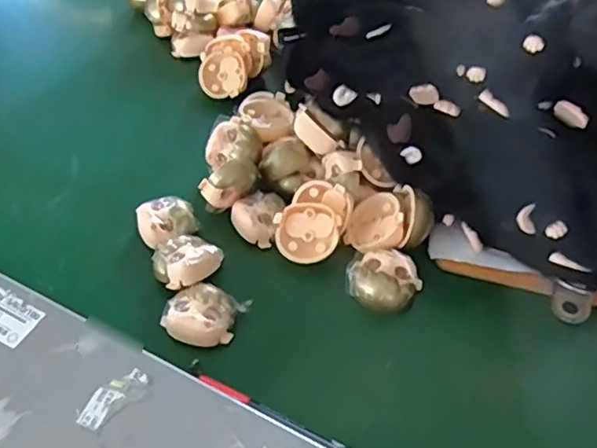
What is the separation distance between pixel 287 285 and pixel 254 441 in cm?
14.1

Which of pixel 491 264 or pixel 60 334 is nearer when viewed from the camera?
pixel 60 334

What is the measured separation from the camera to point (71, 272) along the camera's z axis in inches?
18.19

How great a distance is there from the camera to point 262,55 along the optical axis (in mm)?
610

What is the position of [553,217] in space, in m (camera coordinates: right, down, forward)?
(0.171, -0.005, 0.420)

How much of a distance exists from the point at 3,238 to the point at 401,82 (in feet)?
1.11

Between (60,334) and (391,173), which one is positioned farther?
(391,173)

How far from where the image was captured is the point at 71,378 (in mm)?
379

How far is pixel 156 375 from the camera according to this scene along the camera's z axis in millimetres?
383

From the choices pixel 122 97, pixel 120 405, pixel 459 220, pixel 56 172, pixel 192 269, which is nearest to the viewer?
pixel 120 405

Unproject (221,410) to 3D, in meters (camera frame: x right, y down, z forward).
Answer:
(-0.047, 0.114, 0.372)

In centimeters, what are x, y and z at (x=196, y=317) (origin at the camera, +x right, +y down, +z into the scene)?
(-7.1, 6.5, 42.2)

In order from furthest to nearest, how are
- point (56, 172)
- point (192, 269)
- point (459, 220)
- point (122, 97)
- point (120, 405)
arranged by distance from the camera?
point (122, 97) → point (56, 172) → point (459, 220) → point (192, 269) → point (120, 405)

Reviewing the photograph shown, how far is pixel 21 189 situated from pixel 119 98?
0.14 m

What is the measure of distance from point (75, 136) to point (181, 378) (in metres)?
0.29

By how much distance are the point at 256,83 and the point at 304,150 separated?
0.474 ft

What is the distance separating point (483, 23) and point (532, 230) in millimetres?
154

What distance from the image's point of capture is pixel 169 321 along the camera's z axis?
427mm

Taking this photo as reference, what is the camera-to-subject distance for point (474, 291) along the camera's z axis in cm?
50.6

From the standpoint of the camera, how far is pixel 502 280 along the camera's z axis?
0.47 meters

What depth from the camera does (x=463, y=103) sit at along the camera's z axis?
18.60 inches

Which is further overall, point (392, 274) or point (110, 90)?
point (110, 90)

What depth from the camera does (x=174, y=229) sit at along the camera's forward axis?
475mm
